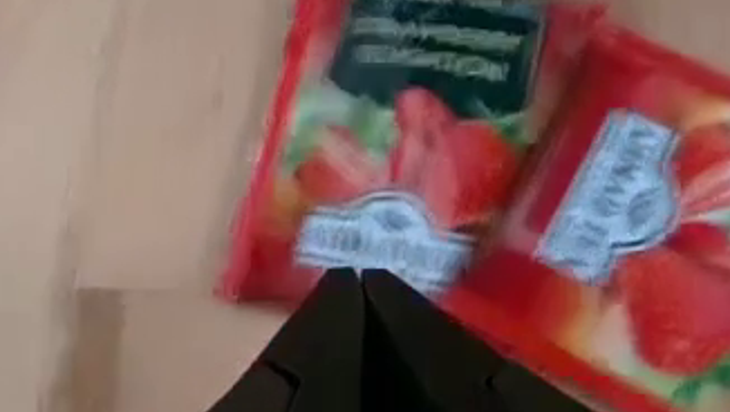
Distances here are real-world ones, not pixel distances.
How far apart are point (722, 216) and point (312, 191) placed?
0.076 metres

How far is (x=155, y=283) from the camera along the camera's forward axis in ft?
0.509

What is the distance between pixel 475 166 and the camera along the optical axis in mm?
144

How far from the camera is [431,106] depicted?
0.493 feet

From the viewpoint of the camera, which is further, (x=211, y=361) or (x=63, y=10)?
(x=63, y=10)

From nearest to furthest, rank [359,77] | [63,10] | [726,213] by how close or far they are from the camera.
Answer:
1. [726,213]
2. [359,77]
3. [63,10]

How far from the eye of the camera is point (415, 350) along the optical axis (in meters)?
0.079

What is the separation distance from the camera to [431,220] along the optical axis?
143 millimetres

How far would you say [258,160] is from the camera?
15.7 cm

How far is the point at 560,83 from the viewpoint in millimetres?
146

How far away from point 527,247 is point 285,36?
73 mm

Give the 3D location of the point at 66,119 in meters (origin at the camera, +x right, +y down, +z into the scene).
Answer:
(-0.074, -0.021, 0.171)

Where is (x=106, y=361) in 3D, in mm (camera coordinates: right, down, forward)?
(-55, 33, 152)

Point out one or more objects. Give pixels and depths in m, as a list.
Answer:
- sachet (410, 148): 0.149 m

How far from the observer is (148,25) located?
6.88 inches

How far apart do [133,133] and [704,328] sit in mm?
124

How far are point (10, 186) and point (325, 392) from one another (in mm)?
132

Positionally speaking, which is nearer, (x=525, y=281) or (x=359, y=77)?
(x=525, y=281)
